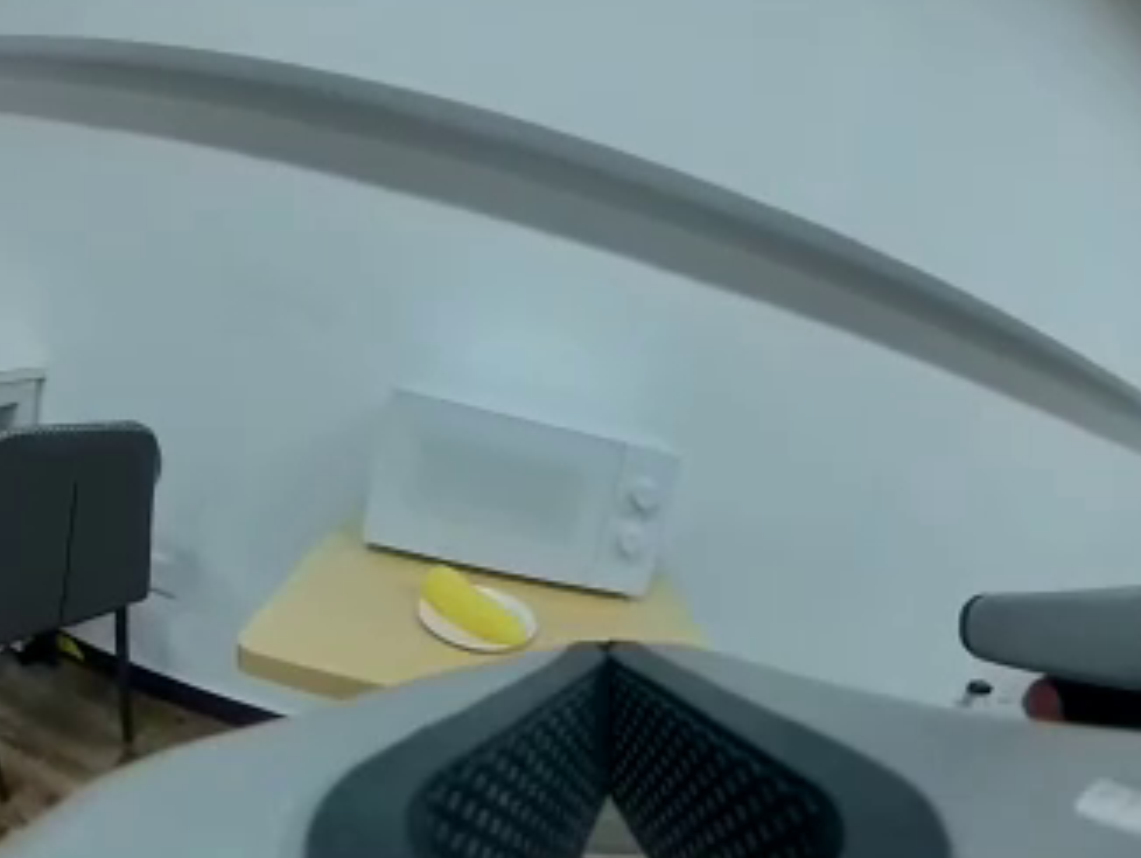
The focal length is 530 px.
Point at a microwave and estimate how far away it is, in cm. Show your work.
Location: (467, 485)
Opposite edges: (371, 463), (662, 528)
Size in the image = sqrt((662 - 371)**2 + (528 - 463)**2) = 298 px
Actual size ~ 45.4 cm
Distance = focal length * actual size / size in the image = 530 * 45.4 / 298 = 80.7 cm
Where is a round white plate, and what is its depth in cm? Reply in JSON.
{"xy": [460, 639], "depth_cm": 59.3}
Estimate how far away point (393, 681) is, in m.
0.49
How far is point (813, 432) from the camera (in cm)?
117.7
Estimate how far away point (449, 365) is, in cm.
105.8
